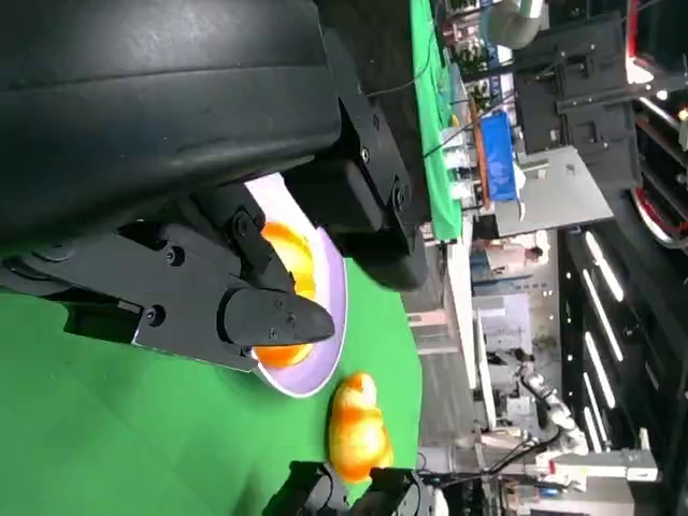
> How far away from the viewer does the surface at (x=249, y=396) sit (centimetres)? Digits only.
29.1
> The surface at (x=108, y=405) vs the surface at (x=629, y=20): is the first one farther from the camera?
Nope.
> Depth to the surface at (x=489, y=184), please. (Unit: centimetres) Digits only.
119.0
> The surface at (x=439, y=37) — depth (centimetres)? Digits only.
121.9
